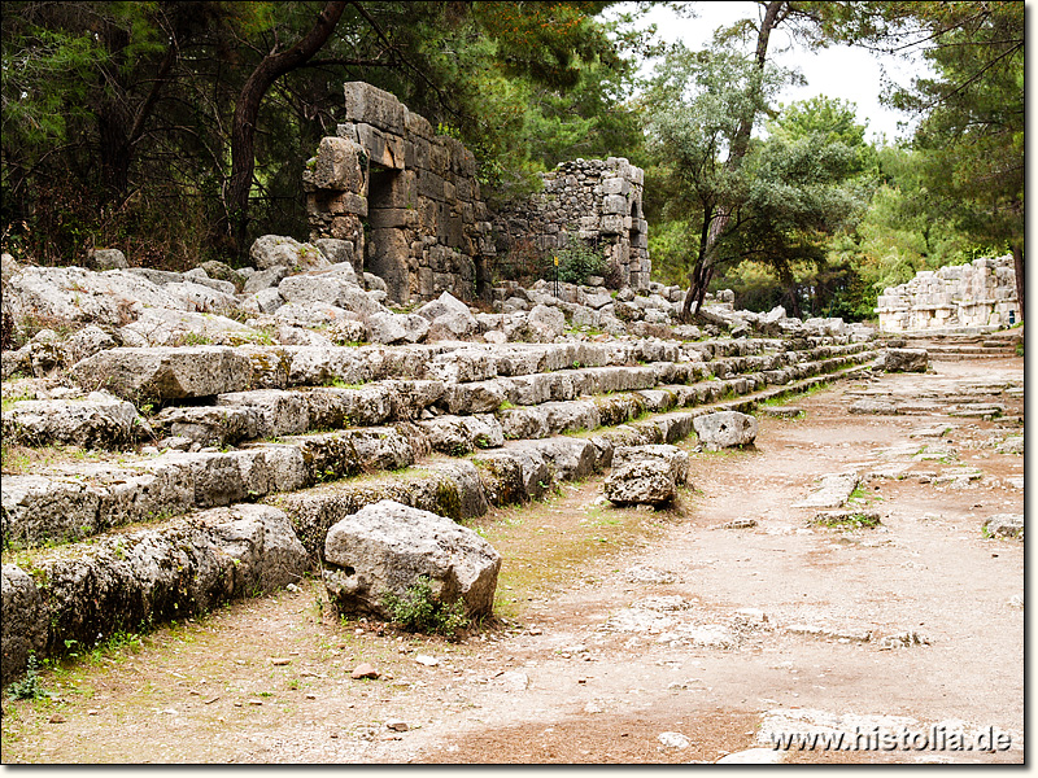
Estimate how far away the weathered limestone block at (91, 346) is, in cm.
589.5
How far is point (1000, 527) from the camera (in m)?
6.80
